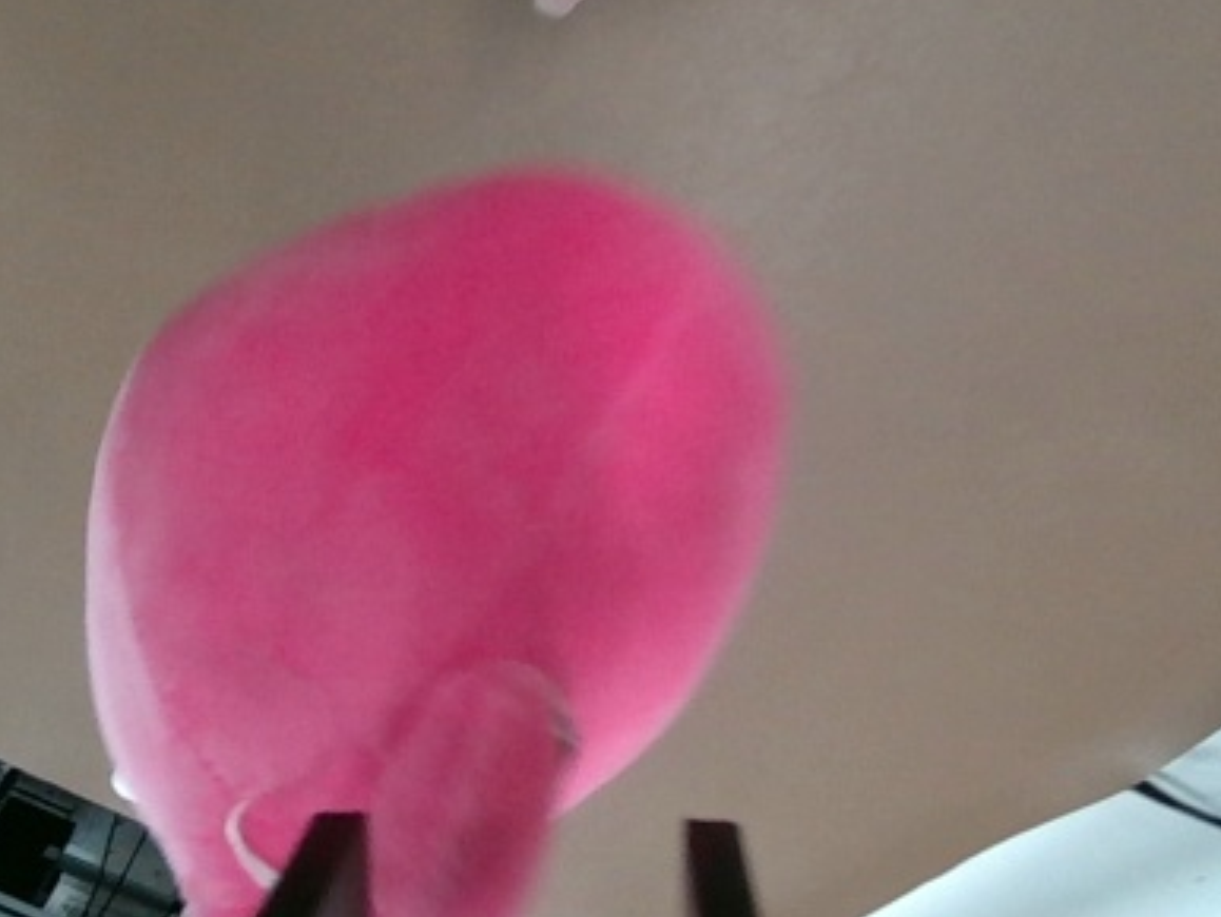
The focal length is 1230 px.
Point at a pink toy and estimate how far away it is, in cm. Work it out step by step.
Location: (431, 510)
Edges: (178, 878), (638, 193)
Apparent size = √((638 − 178)² + (878 − 193)²) = 825 px
True size ≈ 15.0 cm
Depth = focal length × true size / apparent size = 1230 × 15.0 / 825 = 22.4 cm
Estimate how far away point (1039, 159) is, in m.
0.499
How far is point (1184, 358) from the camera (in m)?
0.551
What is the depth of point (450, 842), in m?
0.181
